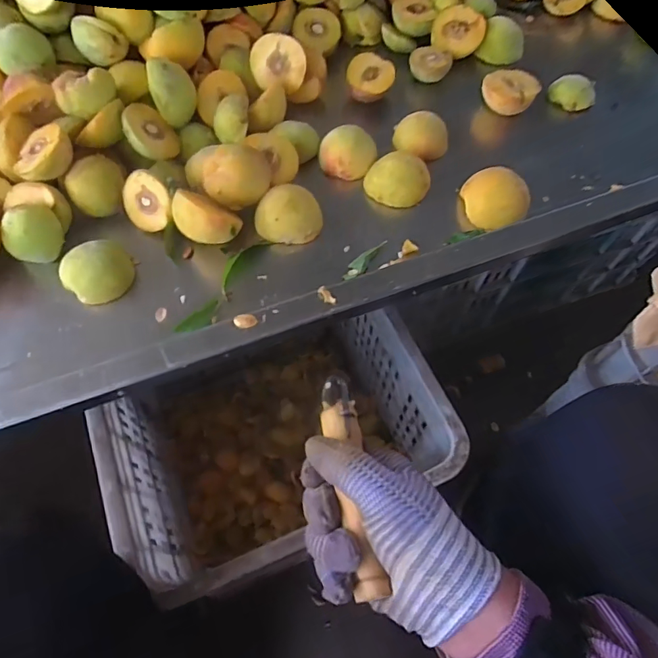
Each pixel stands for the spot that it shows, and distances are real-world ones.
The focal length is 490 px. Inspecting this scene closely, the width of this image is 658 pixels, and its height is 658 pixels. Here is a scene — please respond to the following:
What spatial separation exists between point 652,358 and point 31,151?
61.4 centimetres

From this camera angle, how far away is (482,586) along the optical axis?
0.262 metres

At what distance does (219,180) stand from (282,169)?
7.3 centimetres

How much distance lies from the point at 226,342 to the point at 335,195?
0.777 ft

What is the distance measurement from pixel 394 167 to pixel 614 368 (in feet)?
1.005

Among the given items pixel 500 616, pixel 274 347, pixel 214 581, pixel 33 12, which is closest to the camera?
pixel 500 616

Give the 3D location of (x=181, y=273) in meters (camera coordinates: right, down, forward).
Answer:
(-0.141, -0.053, 0.471)

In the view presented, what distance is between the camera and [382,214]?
0.517 m

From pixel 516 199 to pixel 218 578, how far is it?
459 millimetres

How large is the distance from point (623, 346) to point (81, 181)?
1.820 ft

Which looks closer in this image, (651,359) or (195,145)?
(651,359)

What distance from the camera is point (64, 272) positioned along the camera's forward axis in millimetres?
442

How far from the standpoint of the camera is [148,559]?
490 millimetres

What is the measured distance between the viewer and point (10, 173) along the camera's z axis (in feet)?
1.548

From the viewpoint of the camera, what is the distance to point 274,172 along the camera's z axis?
1.636ft

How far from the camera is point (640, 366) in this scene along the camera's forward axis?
477 mm

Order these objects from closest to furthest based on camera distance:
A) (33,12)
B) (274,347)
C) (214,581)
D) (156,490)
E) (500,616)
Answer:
(500,616) → (214,581) → (33,12) → (156,490) → (274,347)

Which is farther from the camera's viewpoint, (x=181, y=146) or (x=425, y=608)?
(x=181, y=146)

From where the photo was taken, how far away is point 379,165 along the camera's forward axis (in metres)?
0.503

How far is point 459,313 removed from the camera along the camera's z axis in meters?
0.805

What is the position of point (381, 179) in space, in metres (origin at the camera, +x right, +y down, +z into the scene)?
(0.053, -0.151, 0.497)

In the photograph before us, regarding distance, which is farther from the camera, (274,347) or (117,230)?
(274,347)

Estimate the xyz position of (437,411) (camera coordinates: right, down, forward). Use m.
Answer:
(0.118, 0.090, 0.533)
